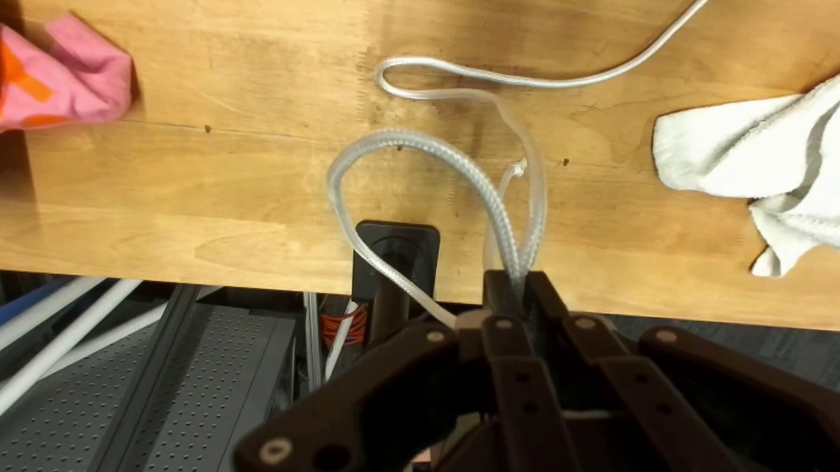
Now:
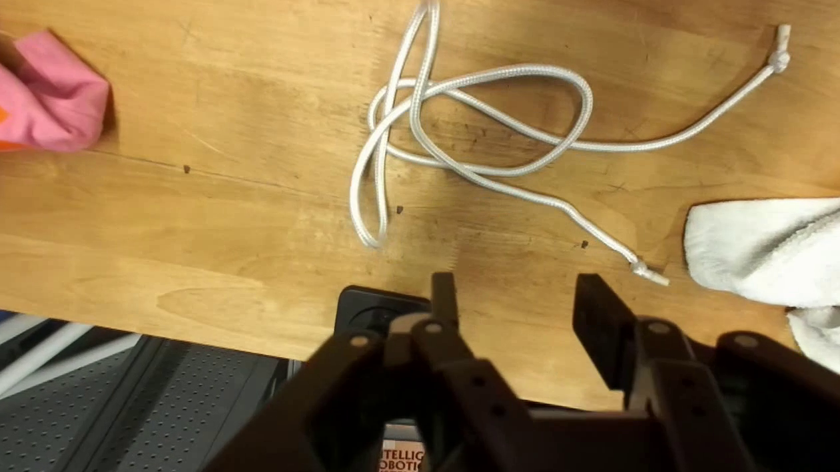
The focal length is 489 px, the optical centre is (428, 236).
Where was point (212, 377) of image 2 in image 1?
[235, 341]
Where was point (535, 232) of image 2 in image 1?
[522, 155]
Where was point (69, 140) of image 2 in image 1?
[106, 110]
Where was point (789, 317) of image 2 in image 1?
[750, 209]
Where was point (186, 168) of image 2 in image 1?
[207, 128]
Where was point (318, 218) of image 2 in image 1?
[328, 161]
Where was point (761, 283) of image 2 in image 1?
[723, 179]
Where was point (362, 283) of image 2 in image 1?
[373, 217]
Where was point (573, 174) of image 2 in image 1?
[550, 98]
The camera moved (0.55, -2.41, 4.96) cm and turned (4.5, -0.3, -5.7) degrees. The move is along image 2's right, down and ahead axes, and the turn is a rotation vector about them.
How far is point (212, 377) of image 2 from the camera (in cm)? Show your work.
In image 1: (235, 341)
Lens distortion: small
Corrected for the turn = (235, 341) rotated by (-4.5, 0.3, 5.7) degrees = (223, 362)
Shift in y = 362 - 377 = -15 px
Pixels from centre = 362 - 236 = 126 px
Depth = (focal length × move down - pixels from centre × move ahead) / shift = (489 × (-2.41) - 126 × 4.96) / (-15) = (-1178.49 - 624.96) / (-15) = -1803.45 / (-15) = 120.2 cm
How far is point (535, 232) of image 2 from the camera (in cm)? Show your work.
In image 1: (522, 155)
Lens distortion: small
Corrected for the turn = (522, 155) rotated by (-4.5, 0.3, 5.7) degrees = (529, 204)
Shift in y = 204 - 232 = -28 px
Pixels from centre = 204 - 236 = -32 px
Depth = (focal length × move down - pixels from centre × move ahead) / shift = (489 × (-2.41) - (-32) × 4.96) / (-28) = (-1178.49 - (-158.72)) / (-28) = -1019.77 / (-28) = 36.4 cm
